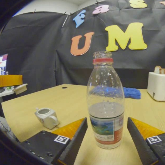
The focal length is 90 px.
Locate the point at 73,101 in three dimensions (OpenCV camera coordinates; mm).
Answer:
(-54, 115, 447)

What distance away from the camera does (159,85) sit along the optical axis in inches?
10.85

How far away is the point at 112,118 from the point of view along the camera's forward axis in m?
0.10

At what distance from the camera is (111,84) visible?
10.7 centimetres

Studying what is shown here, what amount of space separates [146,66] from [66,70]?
0.84m

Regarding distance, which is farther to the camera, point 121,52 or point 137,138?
point 121,52

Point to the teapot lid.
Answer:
(20,88)

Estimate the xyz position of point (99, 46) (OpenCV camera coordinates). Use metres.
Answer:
(0.136, -0.378, 0.703)

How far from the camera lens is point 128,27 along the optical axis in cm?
49.6

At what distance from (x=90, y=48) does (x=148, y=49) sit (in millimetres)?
534

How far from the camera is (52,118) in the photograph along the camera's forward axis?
0.710 ft

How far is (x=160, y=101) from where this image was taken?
0.910ft

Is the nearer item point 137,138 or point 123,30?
point 137,138

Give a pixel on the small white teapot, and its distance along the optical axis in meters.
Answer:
(46, 118), 0.206 meters

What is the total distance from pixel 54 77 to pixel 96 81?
1.15 meters

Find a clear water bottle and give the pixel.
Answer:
(105,101)

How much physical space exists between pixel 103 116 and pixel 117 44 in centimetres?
68.3

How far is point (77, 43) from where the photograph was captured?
2.855ft

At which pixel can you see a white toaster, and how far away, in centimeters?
(161, 86), 26.4 centimeters

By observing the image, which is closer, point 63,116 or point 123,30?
point 63,116

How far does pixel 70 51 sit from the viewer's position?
3.102 feet
